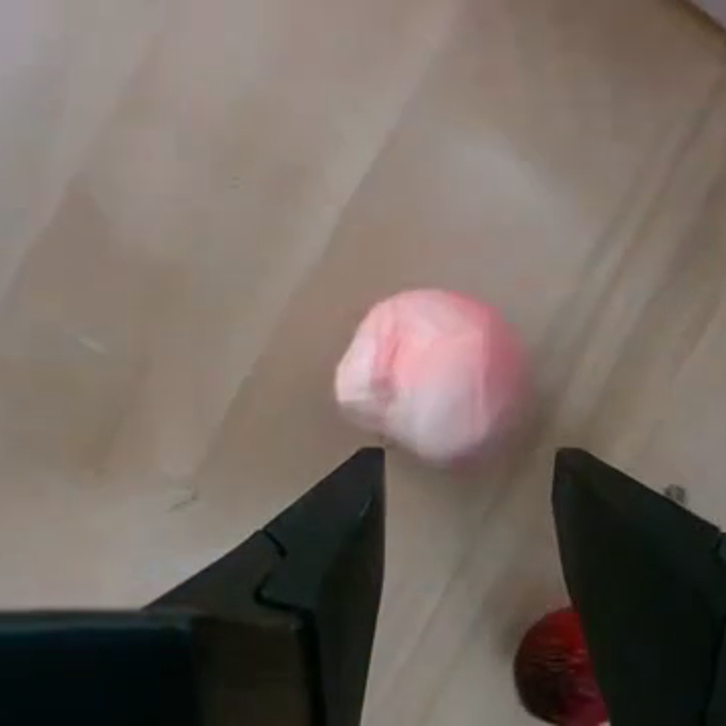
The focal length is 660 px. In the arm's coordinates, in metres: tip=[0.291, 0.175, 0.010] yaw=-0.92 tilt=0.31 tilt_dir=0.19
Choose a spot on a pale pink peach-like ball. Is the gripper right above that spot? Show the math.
Pale pink peach-like ball: pixel (432, 378)
Where the gripper would land: (460, 459)
Error right in the picture ≈ -0.006 m
Error up in the picture ≈ 0.016 m
Picture right, in the arm's axes = (cos(yaw), sin(yaw)) = (cos(-0.92), sin(-0.92)) = (0.606, -0.796)
Picture up, in the arm's axes = (-sin(yaw), cos(yaw)) = (0.796, 0.606)
Move = error right × picture right + error up × picture up = -0.006 × (0.606, -0.796) + 0.016 × (0.796, 0.606) = (0.009, 0.014) m
New position = tip + move = (0.291, 0.175) + (0.009, 0.014) = (0.300, 0.189) m
Length of the move = √(0.009² + 0.014²) = 0.017 m
Lined up (within 0.02 m)? 0.017 < 0.02, so yes
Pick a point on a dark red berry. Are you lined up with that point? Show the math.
Dark red berry: pixel (565, 668)
Where the gripper would land: (460, 459)
Error right in the picture ≈ 0.018 m
Error up in the picture ≈ -0.040 m
Picture right, in the arm's axes = (cos(yaw), sin(yaw)) = (cos(-0.92), sin(-0.92)) = (0.606, -0.796)
Picture up, in the arm's axes = (-sin(yaw), cos(yaw)) = (0.796, 0.606)
Move = error right × picture right + error up × picture up = 0.018 × (0.606, -0.796) + (-0.040) × (0.796, 0.606) = (-0.021, -0.039) m
New position = tip + move = (0.291, 0.175) + (-0.021, -0.039) = (0.270, 0.136) m
Length of the move = √((-0.021)² + (-0.039)²) = 0.044 m
Lined up (within 0.02 m)? 0.044 ≥ 0.02, so no
